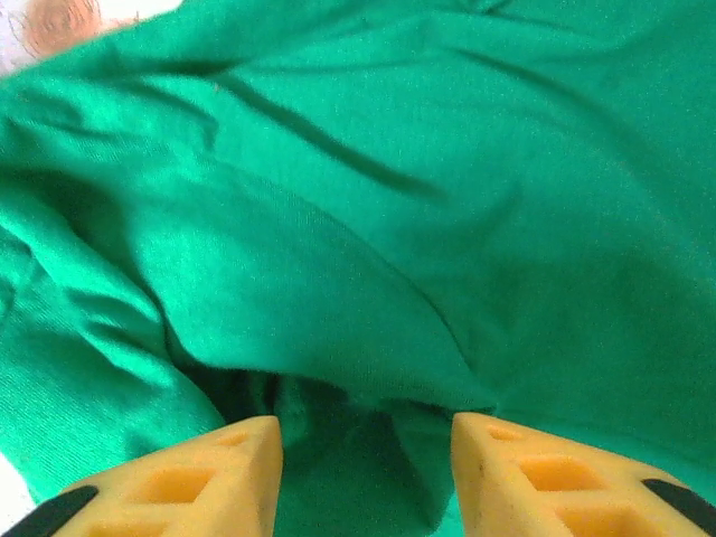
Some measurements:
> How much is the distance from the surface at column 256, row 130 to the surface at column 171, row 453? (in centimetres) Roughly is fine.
About 9 centimetres.
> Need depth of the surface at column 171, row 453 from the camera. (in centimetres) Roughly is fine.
About 7 centimetres.
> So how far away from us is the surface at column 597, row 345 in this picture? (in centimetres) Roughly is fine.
About 13 centimetres.
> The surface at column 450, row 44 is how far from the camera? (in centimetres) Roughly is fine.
About 14 centimetres.
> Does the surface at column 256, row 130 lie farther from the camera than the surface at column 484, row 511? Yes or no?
Yes.
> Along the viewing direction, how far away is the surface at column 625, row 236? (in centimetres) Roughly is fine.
About 13 centimetres.
